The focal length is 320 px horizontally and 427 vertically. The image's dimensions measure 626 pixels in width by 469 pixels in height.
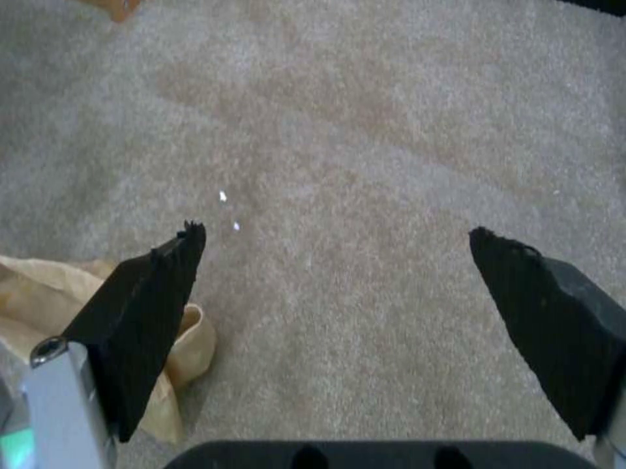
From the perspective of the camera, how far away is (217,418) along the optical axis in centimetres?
25.2

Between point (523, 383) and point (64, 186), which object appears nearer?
point (523, 383)

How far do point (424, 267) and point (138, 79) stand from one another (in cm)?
39.6

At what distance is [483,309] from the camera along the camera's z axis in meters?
0.303

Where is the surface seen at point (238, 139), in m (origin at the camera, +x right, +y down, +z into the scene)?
(-0.091, -0.087, 0.377)

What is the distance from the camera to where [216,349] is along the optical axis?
275 mm

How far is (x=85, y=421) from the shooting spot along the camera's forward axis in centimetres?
5.7

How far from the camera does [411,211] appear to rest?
0.345 metres

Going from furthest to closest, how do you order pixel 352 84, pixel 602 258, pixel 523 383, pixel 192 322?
pixel 352 84
pixel 602 258
pixel 523 383
pixel 192 322

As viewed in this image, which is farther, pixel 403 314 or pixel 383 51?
pixel 383 51

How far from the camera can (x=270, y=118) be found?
1.293ft

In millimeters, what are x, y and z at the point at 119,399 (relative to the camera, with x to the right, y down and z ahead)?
(-44, 28, 71)

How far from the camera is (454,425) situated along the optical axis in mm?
258

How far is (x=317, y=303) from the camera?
0.296 meters

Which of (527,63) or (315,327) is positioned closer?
(315,327)

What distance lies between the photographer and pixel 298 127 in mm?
389

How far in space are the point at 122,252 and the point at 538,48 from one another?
604 mm

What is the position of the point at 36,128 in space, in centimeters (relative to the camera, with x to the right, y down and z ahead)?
(-32.6, -9.5, 36.9)

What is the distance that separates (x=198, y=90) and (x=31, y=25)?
0.268 meters

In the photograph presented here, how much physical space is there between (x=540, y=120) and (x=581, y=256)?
0.515ft

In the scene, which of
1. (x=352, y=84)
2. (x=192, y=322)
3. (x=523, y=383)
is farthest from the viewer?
(x=352, y=84)

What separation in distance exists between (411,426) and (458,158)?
0.244 m

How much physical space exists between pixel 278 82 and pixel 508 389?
365 millimetres
